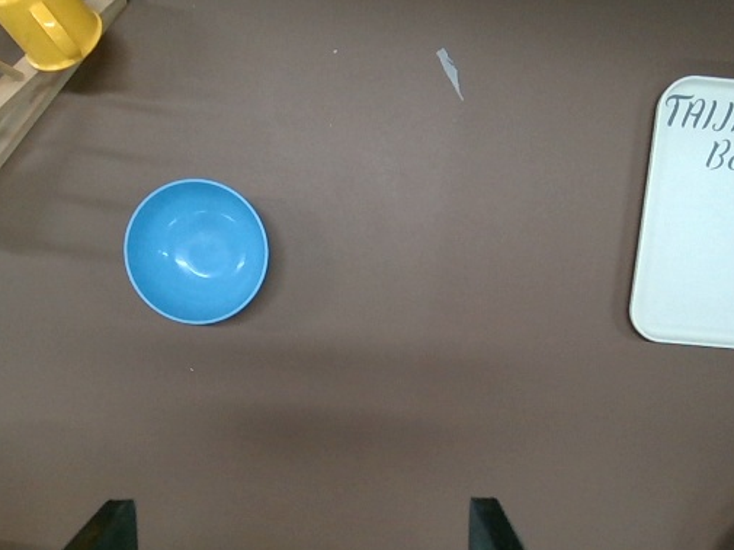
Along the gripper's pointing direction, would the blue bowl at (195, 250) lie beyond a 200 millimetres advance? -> yep
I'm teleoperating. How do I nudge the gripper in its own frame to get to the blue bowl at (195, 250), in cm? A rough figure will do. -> left: 13, up: 7, forward: 40
